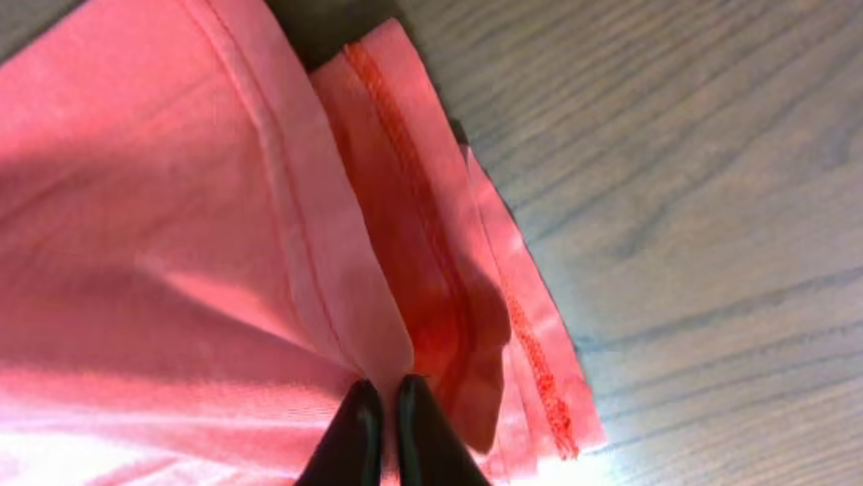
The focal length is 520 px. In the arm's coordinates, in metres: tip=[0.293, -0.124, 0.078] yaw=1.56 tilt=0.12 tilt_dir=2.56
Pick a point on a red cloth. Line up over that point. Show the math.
Red cloth: pixel (189, 243)
Spot straight below the gripper: (370, 253)
Offset right in the picture ≈ -0.060 m
Offset up in the picture ≈ 0.001 m
Picture right, in the arm's axes = (cos(yaw), sin(yaw)) = (cos(1.56), sin(1.56)) = (0.011, 1.000)
Picture up, in the arm's axes = (-sin(yaw), cos(yaw)) = (-1.000, 0.011)
Move = offset right × picture right + offset up × picture up = -0.060 × (0.011, 1.000) + 0.001 × (-1.000, 0.011) = (-0.002, -0.060) m
New position = tip + move = (0.293, -0.124) + (-0.002, -0.060) = (0.291, -0.184) m
Length of the move = √((-0.002)² + (-0.060)²) = 0.060 m
Already lined up (within 0.02 m)? 0.060 ≥ 0.02, so no
